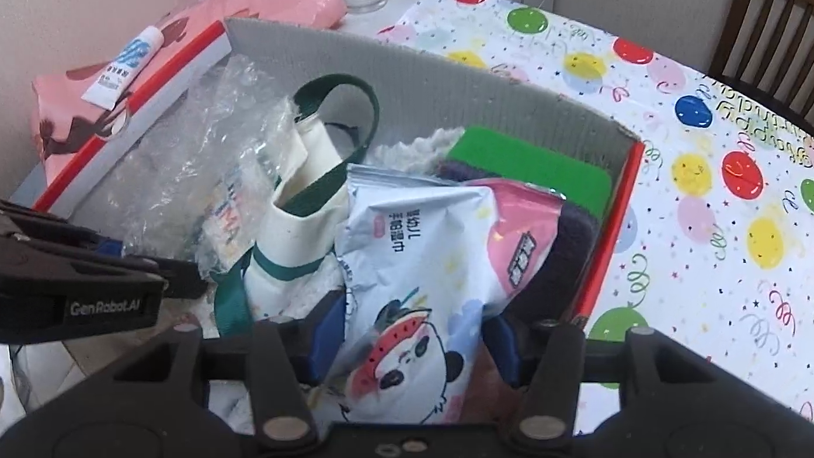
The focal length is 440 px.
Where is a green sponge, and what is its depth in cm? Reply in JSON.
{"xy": [495, 152], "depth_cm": 17.0}
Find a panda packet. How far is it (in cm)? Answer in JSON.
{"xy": [433, 257], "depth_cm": 13.6}
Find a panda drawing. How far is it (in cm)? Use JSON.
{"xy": [401, 381], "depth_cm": 12.2}
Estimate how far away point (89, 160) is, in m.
0.201
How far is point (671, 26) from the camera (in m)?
0.861
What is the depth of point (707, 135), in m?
0.306
